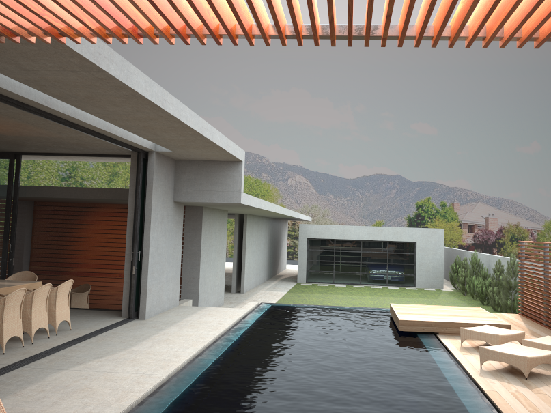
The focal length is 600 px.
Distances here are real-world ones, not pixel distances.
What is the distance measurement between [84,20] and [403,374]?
606 cm

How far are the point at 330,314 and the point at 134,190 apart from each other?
5004mm

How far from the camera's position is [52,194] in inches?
538

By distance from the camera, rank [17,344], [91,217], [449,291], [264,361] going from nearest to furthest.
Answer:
[264,361], [17,344], [91,217], [449,291]

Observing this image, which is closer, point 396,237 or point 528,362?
point 528,362

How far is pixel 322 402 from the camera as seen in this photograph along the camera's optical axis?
6591mm

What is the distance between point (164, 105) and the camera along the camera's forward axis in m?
7.56

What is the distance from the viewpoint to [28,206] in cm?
1668

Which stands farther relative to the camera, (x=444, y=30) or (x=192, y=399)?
(x=192, y=399)

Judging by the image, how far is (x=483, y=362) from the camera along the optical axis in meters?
8.36

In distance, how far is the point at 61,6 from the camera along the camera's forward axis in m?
3.51

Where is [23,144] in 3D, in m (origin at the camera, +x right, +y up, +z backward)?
(-4.80, 1.19, -11.69)

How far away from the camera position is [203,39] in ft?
13.3

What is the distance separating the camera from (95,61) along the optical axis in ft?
18.1

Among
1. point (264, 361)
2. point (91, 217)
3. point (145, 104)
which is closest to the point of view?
point (145, 104)

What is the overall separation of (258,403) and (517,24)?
4.63 meters

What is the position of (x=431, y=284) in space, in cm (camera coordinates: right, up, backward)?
(726, -361, -2791)

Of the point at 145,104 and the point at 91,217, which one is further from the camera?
the point at 91,217

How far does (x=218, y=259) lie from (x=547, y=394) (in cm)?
1222

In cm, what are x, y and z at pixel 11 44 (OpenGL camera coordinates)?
(-217, 134, -501)

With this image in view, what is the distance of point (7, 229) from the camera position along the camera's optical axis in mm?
13049

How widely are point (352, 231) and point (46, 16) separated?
25.3 meters

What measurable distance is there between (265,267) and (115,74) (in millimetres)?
22972
